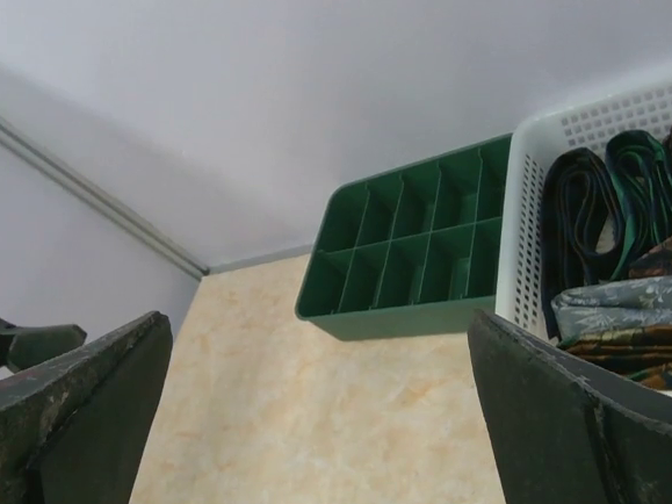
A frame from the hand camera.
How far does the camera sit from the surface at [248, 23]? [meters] ~0.578 metres
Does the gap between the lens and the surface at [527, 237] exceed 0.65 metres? no
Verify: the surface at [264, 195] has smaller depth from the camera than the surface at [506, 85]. no
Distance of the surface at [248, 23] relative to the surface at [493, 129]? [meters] ~0.319 metres
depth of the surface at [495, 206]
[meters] ~0.607 metres
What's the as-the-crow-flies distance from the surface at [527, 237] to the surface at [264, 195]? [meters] ~0.459 metres
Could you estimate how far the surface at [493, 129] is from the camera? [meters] ~0.619 metres
